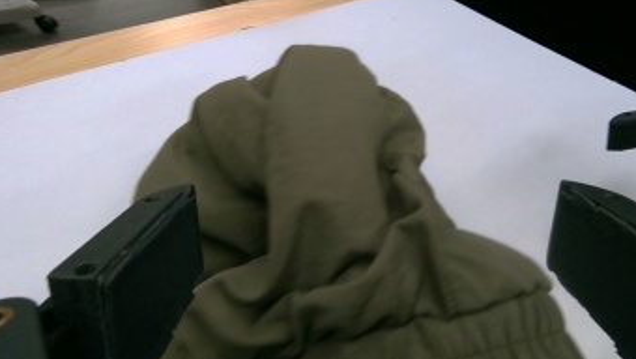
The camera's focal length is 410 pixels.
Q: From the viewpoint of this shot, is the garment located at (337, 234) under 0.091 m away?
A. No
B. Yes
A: A
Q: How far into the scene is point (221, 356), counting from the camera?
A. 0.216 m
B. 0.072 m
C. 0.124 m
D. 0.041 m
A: C
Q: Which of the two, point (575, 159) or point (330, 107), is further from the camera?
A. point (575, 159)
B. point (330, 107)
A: A
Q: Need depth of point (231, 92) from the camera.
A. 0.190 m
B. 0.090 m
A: A
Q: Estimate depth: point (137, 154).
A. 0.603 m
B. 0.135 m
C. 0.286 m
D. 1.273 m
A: C
